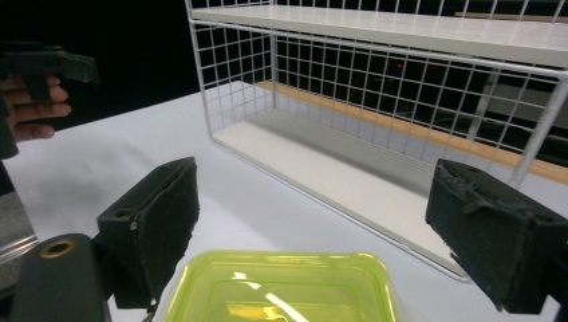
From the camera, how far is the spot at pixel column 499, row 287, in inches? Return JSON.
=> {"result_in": 2.4}
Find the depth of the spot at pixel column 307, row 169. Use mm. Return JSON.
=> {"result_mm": 394}
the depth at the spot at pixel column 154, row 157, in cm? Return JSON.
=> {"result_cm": 44.8}
